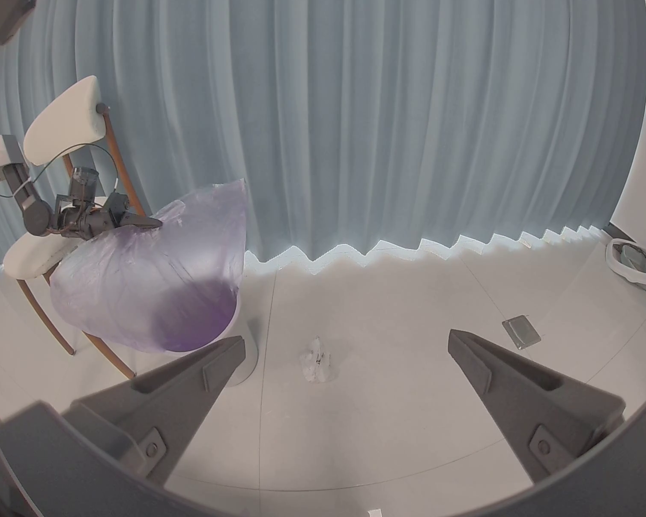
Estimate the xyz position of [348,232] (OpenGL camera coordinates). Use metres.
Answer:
(0.100, 0.100, -0.855)

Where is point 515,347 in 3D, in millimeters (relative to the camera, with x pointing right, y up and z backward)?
(566, -290, -500)

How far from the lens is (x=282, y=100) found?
1.783 feet

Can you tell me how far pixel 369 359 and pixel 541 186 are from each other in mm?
1005

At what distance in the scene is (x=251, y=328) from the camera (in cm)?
68.7

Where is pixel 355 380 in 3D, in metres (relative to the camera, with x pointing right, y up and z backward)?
(0.079, -0.316, -0.535)

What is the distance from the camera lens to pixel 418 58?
0.444 meters

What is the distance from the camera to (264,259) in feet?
2.801

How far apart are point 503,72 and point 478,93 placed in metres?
0.129

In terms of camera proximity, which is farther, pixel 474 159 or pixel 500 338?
pixel 474 159

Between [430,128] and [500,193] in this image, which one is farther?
[500,193]

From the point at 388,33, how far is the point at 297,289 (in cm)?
85.9

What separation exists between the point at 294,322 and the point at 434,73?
871 mm

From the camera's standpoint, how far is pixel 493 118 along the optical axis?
1.702 ft

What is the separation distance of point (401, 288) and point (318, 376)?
1.357ft

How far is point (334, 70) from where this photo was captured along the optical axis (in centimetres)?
48.6

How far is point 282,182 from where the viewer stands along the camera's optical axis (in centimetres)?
75.1

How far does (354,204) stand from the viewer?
2.500 ft

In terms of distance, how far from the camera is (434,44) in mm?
402

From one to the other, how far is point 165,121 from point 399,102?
770 mm

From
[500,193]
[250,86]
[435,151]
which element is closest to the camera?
[250,86]

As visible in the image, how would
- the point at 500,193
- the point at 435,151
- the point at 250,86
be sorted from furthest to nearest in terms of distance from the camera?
the point at 500,193
the point at 435,151
the point at 250,86

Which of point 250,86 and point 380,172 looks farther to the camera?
point 380,172
